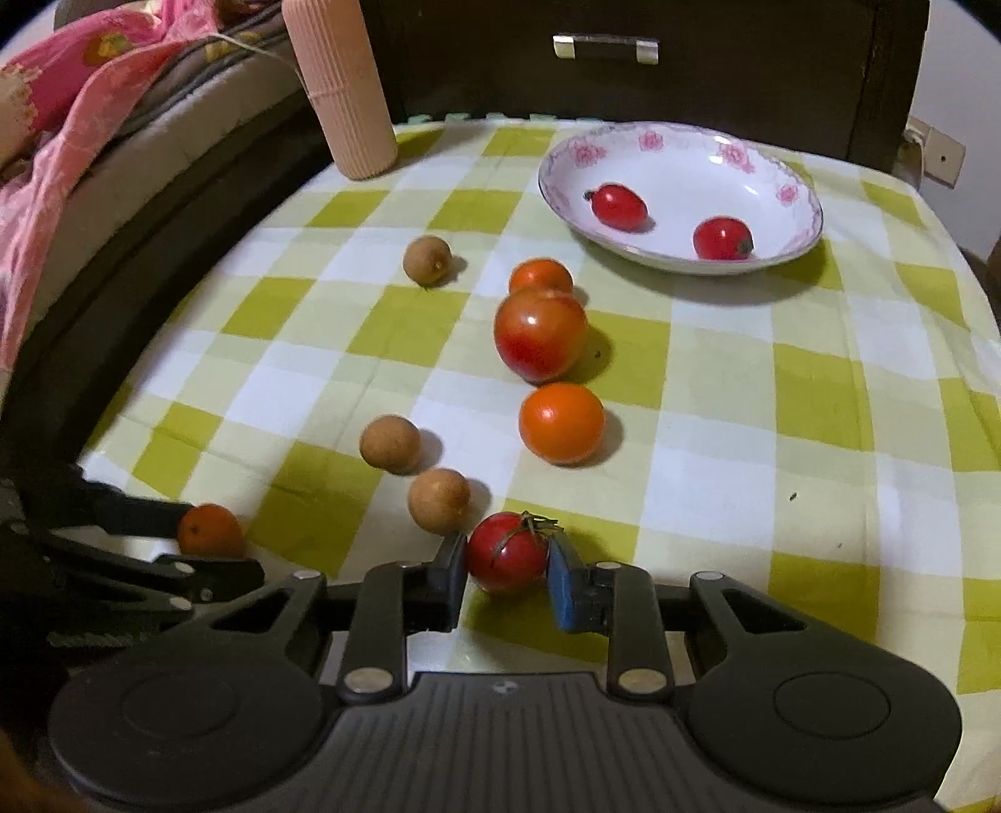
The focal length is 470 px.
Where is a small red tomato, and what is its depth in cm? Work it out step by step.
Position in the image: (508, 551)
Endpoints: (492, 593), (523, 514)
Size in the image = √((523 - 492)² + (593 - 514)²) = 85 px
Actual size ≈ 2.6 cm
Depth = focal length × actual size / size in the image = 470 × 2.6 / 85 = 14.4 cm
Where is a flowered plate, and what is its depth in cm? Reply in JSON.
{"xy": [807, 207], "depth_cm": 22.2}
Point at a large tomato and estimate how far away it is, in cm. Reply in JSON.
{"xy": [542, 332], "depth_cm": 19.2}
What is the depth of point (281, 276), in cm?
29.1
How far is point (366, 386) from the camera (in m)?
0.230
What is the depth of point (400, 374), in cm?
23.1
